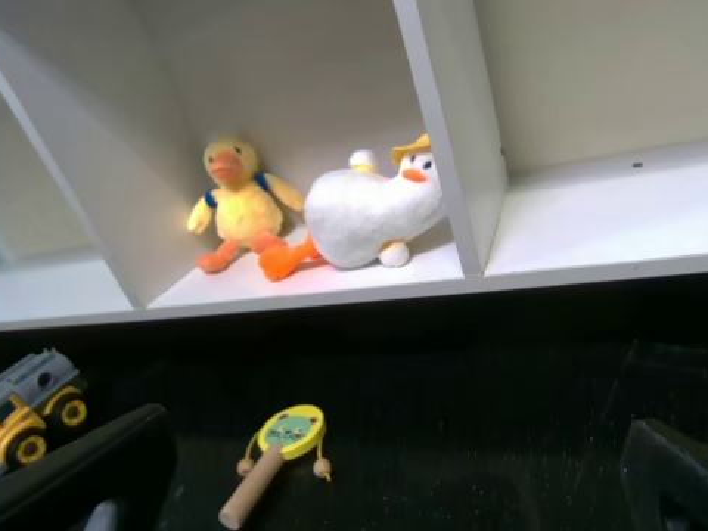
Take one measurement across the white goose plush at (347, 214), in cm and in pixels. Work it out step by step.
Physical span: about 7.6 cm
Opposite edges: (336, 169), (361, 265)
Span in the image = sqrt((361 - 336)^2 + (265 - 169)^2) = 99 px
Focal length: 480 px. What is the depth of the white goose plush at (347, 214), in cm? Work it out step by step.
Depth = focal length * physical span / span in the image = 480 * 7.6 / 99 = 36.8 cm
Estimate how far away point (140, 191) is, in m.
0.450
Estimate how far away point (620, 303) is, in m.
0.393
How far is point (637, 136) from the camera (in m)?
0.435
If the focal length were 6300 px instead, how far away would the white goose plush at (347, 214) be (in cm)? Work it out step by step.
Depth = focal length * physical span / span in the image = 6300 * 7.6 / 99 = 483.6 cm
